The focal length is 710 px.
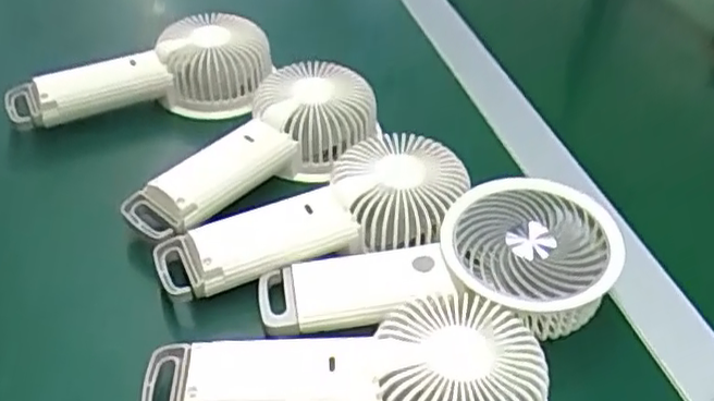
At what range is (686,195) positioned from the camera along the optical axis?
1.60m

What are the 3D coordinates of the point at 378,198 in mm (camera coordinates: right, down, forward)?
(12, -1, 398)

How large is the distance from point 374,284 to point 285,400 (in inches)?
3.21

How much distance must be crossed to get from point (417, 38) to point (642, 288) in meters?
0.35

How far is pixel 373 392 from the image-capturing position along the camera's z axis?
1.026 feet

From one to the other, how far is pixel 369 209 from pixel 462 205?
0.168 ft

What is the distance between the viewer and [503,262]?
0.38 metres

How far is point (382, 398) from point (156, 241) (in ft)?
0.52

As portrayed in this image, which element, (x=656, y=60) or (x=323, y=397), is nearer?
(x=323, y=397)

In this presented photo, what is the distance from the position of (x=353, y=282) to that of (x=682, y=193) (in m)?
1.44

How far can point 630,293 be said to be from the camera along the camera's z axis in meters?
0.35

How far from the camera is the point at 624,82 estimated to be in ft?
4.42

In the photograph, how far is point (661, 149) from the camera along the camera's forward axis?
151.6 cm

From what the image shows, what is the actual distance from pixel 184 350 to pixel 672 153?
1415 millimetres

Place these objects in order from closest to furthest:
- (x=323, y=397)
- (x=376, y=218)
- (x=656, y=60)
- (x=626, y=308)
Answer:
(x=323, y=397)
(x=626, y=308)
(x=376, y=218)
(x=656, y=60)

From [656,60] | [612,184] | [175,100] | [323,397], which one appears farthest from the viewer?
[612,184]

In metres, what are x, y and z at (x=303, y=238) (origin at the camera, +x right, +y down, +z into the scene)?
(-0.029, 0.021, 0.389)

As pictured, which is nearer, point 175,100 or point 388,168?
point 388,168

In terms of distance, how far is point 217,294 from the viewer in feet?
1.23

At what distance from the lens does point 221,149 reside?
17.40 inches

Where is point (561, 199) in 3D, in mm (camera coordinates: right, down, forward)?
(114, 0, 397)

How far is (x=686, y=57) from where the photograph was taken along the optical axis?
1.33 m
